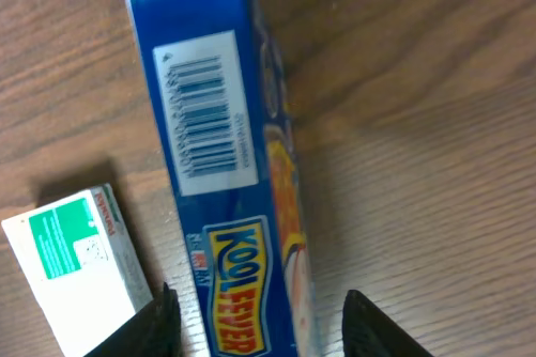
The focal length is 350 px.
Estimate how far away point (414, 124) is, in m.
0.169
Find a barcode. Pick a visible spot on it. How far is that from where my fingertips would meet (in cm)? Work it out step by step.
Where the fingertips would meet: at (260, 318), depth ≈ 9.5 cm
Barcode: at (198, 65), depth ≈ 7.4 cm
Ahead = object depth - fingertip depth = 7.4 - 9.5 = -2.1 cm
Right of the fingertips ≈ -1.3 cm
Down from the fingertips ≈ -6.1 cm
Distance = √(ahead² + right² + down²) = √((-2.1)² + (-1.3)² + (-6.1)²) = 6.6 cm
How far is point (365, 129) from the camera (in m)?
0.172
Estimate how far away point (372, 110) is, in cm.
17.0
